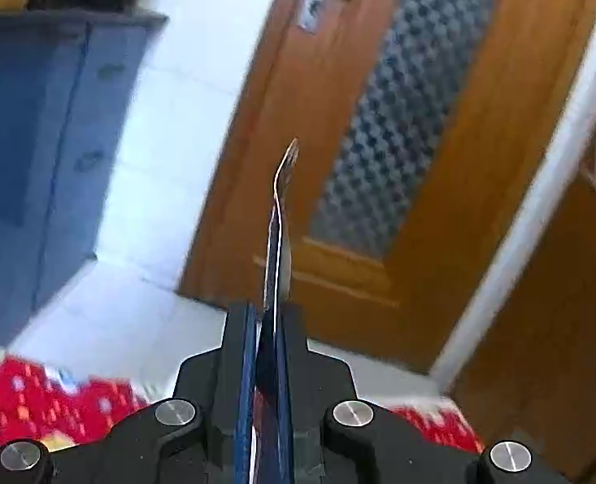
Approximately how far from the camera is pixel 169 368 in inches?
49.32

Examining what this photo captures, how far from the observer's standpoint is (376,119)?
1302mm

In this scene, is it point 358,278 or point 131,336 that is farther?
point 358,278

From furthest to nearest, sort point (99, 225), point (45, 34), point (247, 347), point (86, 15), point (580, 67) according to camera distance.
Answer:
1. point (99, 225)
2. point (580, 67)
3. point (86, 15)
4. point (45, 34)
5. point (247, 347)

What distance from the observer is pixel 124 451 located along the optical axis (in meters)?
0.072

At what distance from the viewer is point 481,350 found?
1.398 metres

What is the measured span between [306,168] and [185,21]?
0.517 meters

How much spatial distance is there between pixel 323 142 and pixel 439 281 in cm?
55.4

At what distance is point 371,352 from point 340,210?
0.498m

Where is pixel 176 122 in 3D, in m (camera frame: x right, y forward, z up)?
(-0.338, 1.337, 0.328)

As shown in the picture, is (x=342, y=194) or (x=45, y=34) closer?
(x=45, y=34)

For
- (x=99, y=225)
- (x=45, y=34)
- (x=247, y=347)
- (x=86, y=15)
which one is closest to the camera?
(x=247, y=347)

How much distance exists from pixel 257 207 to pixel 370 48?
532 mm

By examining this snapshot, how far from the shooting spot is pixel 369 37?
1.205 metres

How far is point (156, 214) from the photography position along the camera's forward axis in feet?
4.772

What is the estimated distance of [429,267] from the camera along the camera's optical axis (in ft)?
4.811

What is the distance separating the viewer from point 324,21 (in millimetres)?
1190

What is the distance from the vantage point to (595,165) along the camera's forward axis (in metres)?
1.113

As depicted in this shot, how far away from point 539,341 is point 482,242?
15.23 inches

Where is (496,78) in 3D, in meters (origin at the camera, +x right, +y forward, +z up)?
(0.546, 1.240, 0.430)

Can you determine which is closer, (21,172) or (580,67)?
(21,172)

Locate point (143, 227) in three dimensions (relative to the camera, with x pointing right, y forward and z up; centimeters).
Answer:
(-46.6, 147.3, 3.9)
